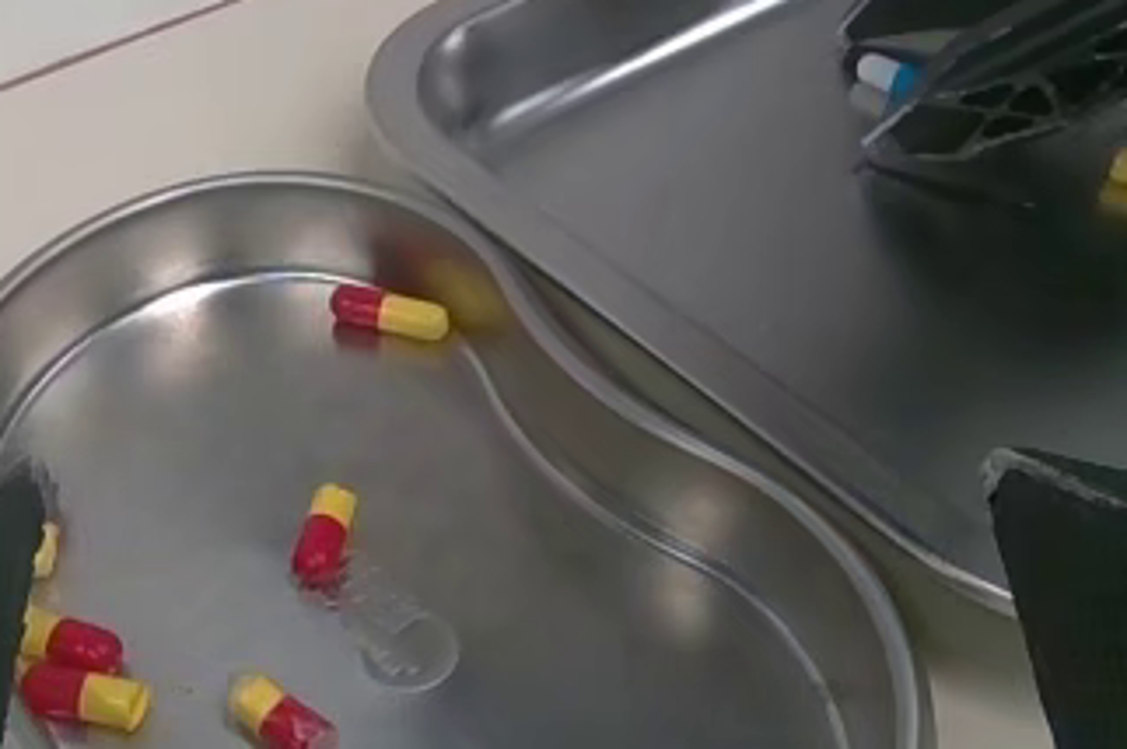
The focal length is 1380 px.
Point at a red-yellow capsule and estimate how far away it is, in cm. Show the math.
Location: (320, 547)
Endpoints: (310, 585), (342, 488)
Apparent size = √((342 - 310)² + (585 - 488)²) = 102 px
Physical size ≈ 1.7 cm
Depth = focal length · physical size / apparent size = 1380 · 1.7 / 102 = 23.0 cm
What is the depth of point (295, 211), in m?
0.273
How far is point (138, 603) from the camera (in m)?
0.222
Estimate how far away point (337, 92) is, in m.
0.325
